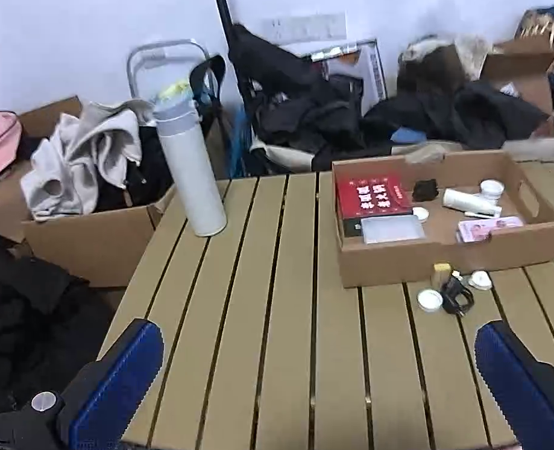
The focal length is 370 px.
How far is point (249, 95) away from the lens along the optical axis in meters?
0.861

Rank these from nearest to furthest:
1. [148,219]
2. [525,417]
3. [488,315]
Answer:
[525,417] → [488,315] → [148,219]

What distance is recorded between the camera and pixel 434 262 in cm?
42.8

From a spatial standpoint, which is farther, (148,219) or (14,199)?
(14,199)

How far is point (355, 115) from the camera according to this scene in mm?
730

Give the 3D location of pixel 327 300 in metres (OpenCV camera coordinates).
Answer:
(0.062, 0.096, 0.460)

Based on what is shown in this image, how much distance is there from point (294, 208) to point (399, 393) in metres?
0.364

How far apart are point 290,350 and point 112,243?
19.99 inches

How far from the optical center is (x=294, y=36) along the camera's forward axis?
36.25 inches

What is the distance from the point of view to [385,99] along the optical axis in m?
0.950

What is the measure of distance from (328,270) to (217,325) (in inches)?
6.50

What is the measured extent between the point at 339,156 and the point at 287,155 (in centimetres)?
11.3

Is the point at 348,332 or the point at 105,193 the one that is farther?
the point at 105,193

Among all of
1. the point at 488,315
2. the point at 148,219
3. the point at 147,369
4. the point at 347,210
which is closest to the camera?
the point at 147,369

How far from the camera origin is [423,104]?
83.4 centimetres

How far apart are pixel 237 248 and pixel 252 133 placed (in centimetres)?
33.6

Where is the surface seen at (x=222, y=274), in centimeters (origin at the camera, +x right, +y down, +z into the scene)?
(-8.0, 7.2, 53.2)

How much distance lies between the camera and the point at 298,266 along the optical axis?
1.697 feet

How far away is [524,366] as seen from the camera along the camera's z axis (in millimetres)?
70

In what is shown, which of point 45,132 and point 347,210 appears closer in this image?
point 347,210

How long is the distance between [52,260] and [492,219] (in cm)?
94.0

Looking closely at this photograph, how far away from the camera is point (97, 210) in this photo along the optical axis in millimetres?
758

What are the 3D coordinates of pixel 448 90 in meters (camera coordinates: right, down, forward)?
(0.420, -0.337, 0.810)
